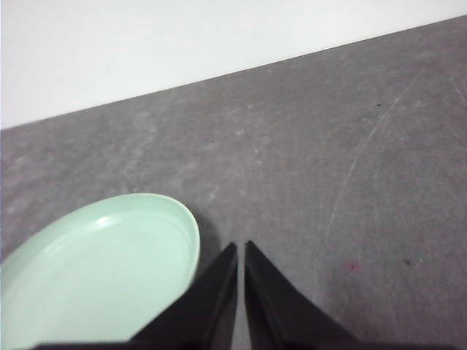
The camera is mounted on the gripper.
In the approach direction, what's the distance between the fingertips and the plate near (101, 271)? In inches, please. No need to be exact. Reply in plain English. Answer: Along where the gripper points, the separation between its tips and the plate near (101, 271) is 6 in.
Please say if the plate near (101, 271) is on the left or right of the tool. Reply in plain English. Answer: The plate near (101, 271) is positioned to the gripper's left.
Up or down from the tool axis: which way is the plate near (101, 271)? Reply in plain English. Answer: In the end effector's frame, pointing straight at the plate near (101, 271) requires the gripper to move down.
